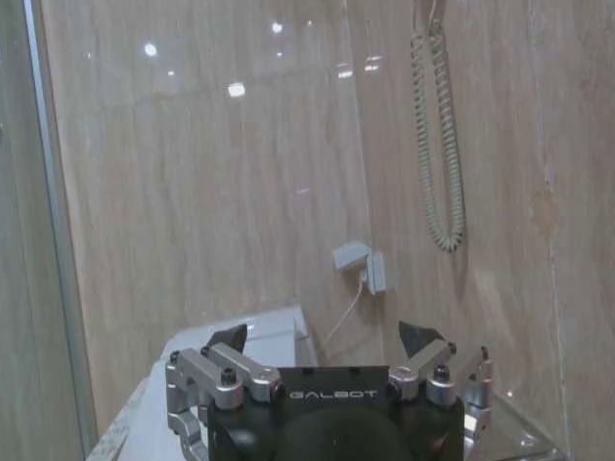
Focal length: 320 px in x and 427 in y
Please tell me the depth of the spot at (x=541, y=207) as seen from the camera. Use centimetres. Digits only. 29.7
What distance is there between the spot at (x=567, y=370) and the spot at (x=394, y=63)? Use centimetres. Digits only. 54.2
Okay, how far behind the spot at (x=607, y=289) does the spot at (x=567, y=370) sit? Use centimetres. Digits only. 4.0
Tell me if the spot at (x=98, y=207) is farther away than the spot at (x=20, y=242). yep
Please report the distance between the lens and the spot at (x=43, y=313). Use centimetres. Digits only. 99.0
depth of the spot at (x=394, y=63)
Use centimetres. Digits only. 67.6
